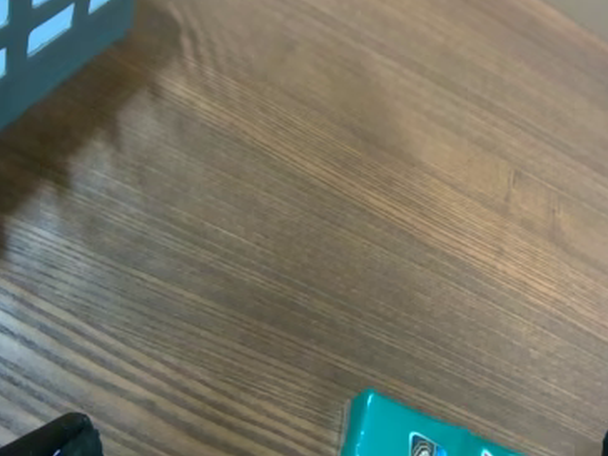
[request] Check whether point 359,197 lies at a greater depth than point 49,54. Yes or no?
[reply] Yes.
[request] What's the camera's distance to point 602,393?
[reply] Approximately 26.5 cm.
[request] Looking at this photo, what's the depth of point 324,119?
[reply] Approximately 31.1 cm.
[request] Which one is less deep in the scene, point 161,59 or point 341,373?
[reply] Point 341,373.
